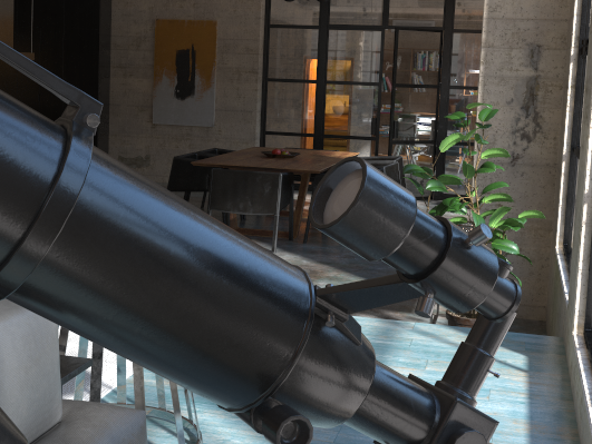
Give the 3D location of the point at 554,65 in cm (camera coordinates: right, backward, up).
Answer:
(177, -685, 108)

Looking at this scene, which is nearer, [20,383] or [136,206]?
[136,206]

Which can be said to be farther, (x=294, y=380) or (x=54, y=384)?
(x=54, y=384)

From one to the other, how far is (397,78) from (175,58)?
3206 mm

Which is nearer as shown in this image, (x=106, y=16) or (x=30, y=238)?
(x=30, y=238)

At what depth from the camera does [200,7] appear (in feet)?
45.4

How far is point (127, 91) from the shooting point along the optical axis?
1423 cm

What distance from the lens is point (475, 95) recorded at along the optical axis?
528 inches

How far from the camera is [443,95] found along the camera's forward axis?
13.5 metres

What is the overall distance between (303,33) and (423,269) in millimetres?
13510

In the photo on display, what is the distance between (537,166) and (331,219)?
21.8 feet

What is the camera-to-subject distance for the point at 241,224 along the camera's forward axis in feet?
35.5

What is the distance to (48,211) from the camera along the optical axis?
49 centimetres

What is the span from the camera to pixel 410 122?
13.3 meters

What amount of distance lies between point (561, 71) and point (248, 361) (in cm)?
664

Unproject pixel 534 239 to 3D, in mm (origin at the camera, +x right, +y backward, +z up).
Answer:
(1670, -7042, -123)

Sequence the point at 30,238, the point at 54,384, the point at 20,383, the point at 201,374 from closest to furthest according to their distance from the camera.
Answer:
the point at 30,238 → the point at 201,374 → the point at 20,383 → the point at 54,384

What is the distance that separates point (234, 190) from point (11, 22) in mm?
4452

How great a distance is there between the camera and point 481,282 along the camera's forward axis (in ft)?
1.84

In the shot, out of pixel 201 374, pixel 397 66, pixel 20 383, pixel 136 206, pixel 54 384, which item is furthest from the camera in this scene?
pixel 397 66

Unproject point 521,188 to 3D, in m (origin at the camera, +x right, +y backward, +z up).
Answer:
(1.57, -7.01, 0.24)

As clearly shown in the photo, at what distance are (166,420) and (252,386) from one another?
2.99m

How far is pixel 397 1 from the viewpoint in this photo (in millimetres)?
13459
